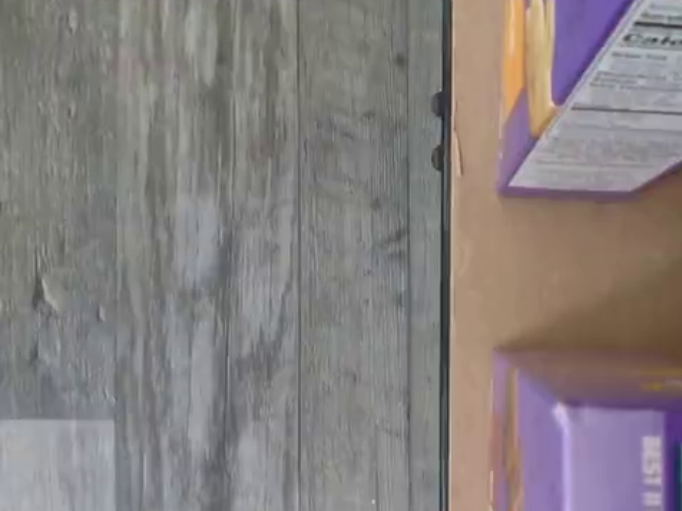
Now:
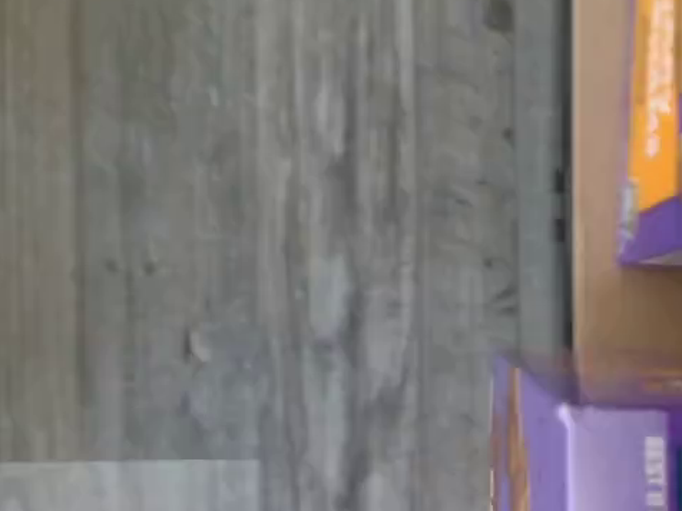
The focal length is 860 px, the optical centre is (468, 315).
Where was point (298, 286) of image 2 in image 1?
[163, 227]
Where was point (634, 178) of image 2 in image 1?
[503, 87]
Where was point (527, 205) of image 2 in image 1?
[420, 141]
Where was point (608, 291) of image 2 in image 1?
[486, 225]
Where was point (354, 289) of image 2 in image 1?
[226, 231]
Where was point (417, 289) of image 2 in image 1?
[297, 233]
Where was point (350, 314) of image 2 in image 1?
[221, 258]
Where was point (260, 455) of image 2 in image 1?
[117, 414]
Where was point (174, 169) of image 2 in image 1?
[25, 95]
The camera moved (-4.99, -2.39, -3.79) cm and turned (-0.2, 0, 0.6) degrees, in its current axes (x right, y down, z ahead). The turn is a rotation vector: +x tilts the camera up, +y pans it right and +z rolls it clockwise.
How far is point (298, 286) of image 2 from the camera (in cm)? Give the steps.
In image 1: (163, 227)
Lens distortion: small
Without the rotation = (163, 227) rotated by (0.2, 0, -0.6) degrees = (162, 227)
Parallax in x = 162 − 298 = -136 px
Pixels from centre = 162 − 468 = -306 px
Depth = (focal length × move right − pixels from centre × move ahead) ÷ parallax = (860 × (-4.99) − (-306) × (-3.79)) ÷ (-136) = (-4291.4 − 1159.74) ÷ (-136) = -5451.14 ÷ (-136) = 40.1 cm
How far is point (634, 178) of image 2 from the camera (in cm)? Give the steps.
In image 1: (503, 87)
Lens distortion: small
Without the rotation = (503, 87) rotated by (0.2, 0, -0.6) degrees = (501, 83)
Parallax in x = 501 − 634 = -133 px
Pixels from centre = 501 − 468 = 33 px
Depth = (focal length × move right − pixels from centre × move ahead) ÷ parallax = (860 × (-4.99) − 33 × (-3.79)) ÷ (-133) = (-4291.4 − (-125.07)) ÷ (-133) = -4166.33 ÷ (-133) = 31.3 cm
